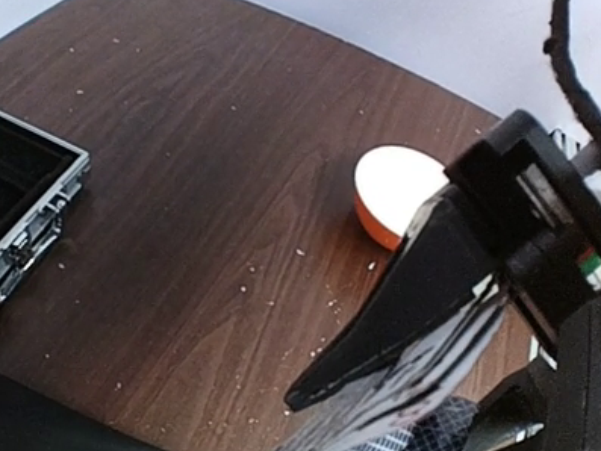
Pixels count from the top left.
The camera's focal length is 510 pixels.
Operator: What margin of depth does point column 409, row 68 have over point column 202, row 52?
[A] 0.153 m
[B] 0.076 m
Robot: [A]
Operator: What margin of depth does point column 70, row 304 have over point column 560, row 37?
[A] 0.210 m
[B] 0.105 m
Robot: [A]
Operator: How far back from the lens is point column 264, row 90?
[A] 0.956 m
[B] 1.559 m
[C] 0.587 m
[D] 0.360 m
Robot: [C]
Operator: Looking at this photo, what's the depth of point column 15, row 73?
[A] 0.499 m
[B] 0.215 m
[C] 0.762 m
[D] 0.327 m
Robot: [A]
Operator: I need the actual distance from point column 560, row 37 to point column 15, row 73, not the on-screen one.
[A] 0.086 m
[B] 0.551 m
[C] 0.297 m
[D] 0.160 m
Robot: [B]
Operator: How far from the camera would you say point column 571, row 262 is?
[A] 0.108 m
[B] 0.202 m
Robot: [A]
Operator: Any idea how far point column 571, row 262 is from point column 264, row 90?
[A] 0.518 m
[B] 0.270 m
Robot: [A]
